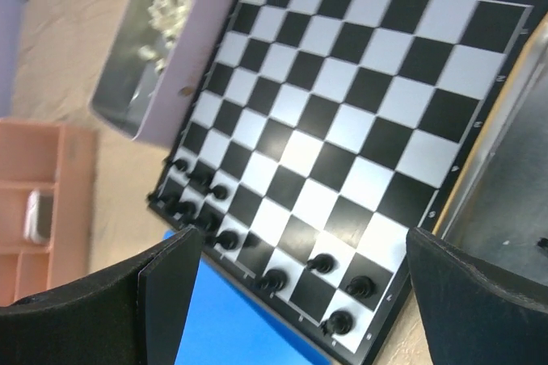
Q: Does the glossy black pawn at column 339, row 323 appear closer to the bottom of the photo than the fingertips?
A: yes
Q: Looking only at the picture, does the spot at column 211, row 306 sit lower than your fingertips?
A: yes
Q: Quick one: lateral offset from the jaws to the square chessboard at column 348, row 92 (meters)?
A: 0.035 m right
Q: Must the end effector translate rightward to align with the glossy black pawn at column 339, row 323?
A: yes
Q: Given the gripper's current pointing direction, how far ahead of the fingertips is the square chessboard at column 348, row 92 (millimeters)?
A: 154 mm
